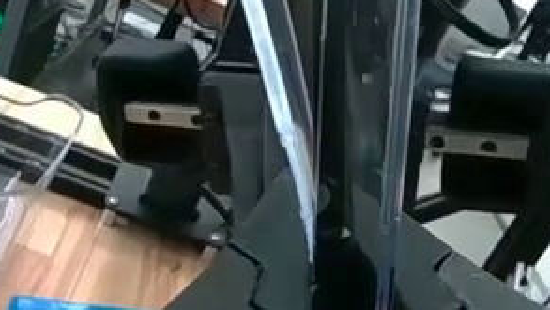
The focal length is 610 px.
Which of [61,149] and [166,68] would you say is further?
[61,149]

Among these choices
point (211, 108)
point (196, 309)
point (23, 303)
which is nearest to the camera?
point (196, 309)

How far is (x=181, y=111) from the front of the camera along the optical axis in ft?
0.83

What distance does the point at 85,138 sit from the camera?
0.73 metres

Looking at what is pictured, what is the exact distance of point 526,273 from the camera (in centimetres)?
68.1

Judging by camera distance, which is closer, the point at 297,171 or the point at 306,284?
the point at 306,284

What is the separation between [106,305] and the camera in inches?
20.97

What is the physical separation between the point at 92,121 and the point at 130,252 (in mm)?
240

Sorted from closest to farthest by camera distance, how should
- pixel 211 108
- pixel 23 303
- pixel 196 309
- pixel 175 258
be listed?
pixel 196 309 → pixel 211 108 → pixel 23 303 → pixel 175 258

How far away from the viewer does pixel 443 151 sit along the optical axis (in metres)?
0.24

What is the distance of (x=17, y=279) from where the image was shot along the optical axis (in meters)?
0.52

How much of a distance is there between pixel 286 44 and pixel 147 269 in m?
0.54

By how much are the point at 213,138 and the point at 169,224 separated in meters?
0.43

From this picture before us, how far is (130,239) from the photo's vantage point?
0.62 metres

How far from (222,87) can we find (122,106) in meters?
0.05

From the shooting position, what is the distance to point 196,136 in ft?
0.83

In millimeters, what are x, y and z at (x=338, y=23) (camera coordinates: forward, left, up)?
(84, -9, 19)

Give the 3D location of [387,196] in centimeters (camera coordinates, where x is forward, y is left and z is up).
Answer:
(8.7, -1.6, -0.6)

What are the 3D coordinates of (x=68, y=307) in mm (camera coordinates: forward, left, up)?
(502, 167, -122)

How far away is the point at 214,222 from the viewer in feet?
2.19

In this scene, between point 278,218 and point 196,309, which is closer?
point 196,309

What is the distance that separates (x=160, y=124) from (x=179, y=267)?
0.38 m

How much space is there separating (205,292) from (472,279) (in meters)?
0.03
